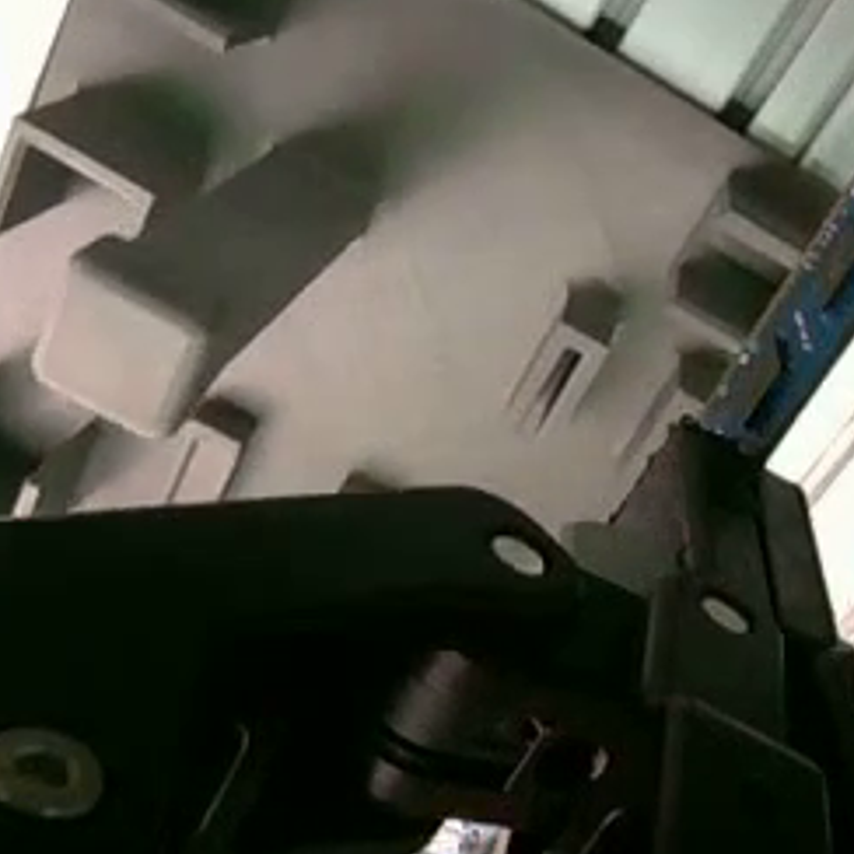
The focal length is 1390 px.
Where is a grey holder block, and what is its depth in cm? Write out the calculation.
Position in the image: (155, 309)
Endpoints: (149, 229), (258, 333)
Apparent span = √((258 − 149)² + (333 − 229)²) = 151 px
Actual span ≈ 2.8 cm
Depth = focal length × actual span / apparent span = 1390 × 2.8 / 151 = 25.8 cm
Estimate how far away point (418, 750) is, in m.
0.112
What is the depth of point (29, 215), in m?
0.365
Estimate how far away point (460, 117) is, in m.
0.362
